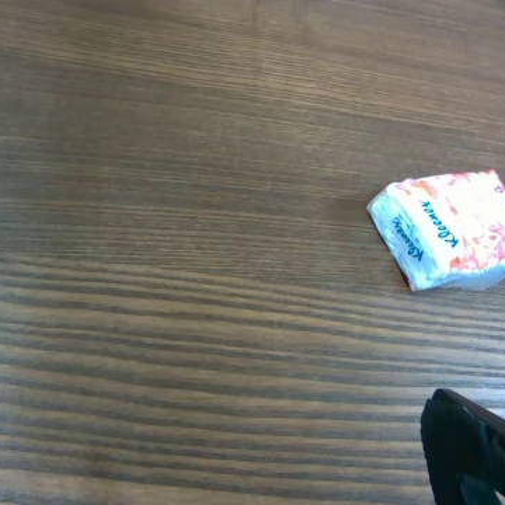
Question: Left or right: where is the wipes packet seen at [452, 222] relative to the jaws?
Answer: right

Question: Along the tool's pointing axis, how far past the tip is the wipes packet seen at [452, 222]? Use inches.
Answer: approximately 5.5 inches

